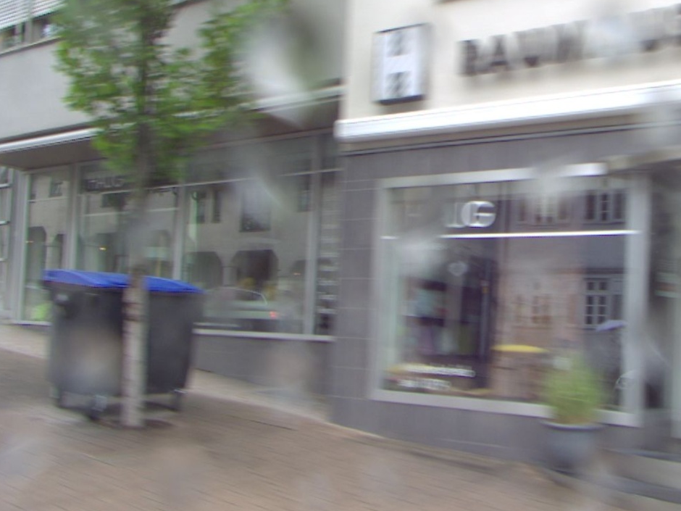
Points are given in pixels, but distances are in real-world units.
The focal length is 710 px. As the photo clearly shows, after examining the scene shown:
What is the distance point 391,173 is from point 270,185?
19.2 feet

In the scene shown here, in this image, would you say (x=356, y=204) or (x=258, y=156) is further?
(x=258, y=156)

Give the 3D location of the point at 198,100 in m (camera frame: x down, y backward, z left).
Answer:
(-1.38, -7.24, 1.29)

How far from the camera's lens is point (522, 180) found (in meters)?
6.50

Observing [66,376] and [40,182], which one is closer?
[66,376]

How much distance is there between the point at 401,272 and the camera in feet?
25.2

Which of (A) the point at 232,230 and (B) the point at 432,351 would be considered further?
(A) the point at 232,230

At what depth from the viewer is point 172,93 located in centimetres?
701

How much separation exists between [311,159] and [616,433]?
6588mm

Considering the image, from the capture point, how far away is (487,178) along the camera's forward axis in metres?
6.71

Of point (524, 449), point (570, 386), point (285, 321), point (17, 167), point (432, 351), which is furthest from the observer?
point (17, 167)

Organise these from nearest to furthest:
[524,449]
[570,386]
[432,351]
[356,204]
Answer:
[570,386]
[524,449]
[356,204]
[432,351]

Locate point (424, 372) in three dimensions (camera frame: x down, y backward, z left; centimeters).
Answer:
(111, -694, -82)

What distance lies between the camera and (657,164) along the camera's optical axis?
17.5 feet

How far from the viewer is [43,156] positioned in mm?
13150

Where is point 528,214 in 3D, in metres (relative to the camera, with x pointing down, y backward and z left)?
(-0.43, -7.44, -1.99)

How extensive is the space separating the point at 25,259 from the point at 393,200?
30.4 feet

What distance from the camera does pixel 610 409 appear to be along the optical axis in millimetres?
5900

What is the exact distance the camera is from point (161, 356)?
7.40m

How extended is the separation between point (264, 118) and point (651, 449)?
214 inches

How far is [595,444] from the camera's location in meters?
5.48

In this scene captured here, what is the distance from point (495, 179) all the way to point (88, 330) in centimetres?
397

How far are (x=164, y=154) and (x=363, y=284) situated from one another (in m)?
2.21
